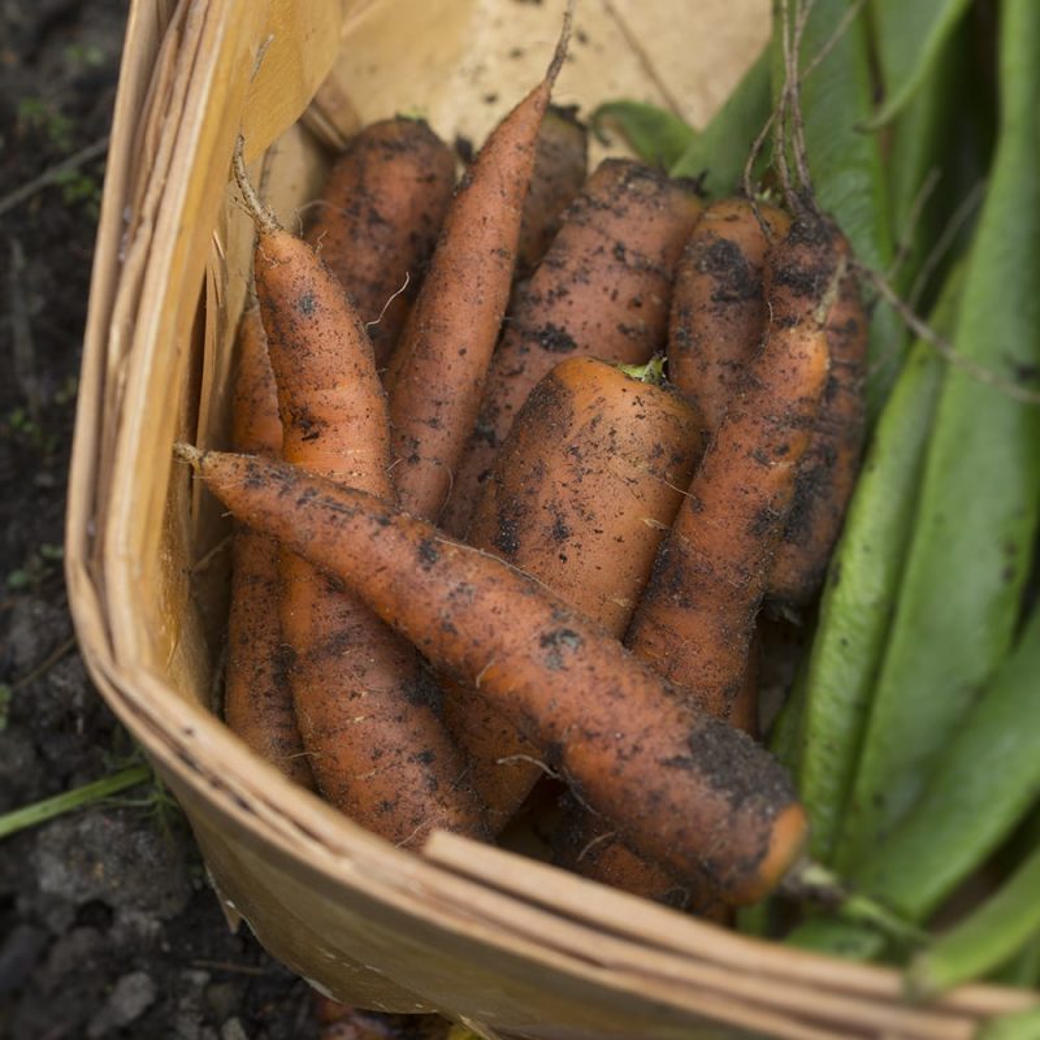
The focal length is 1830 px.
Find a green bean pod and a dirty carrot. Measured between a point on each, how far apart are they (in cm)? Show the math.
Green bean pod: pixel (863, 586), depth ≈ 35.3 cm
Dirty carrot: pixel (330, 622), depth ≈ 36.1 cm
Difference in the image plane ≈ 10.4 cm
Depth difference = 36.1 - 35.3 = 0.8 cm
Straight-line distance = √(difference in the image plane² + depth difference²) = √(10.4² + 0.8²) = 10.4 cm
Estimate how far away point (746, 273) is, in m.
0.39
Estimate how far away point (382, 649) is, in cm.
36.3
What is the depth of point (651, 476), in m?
0.37
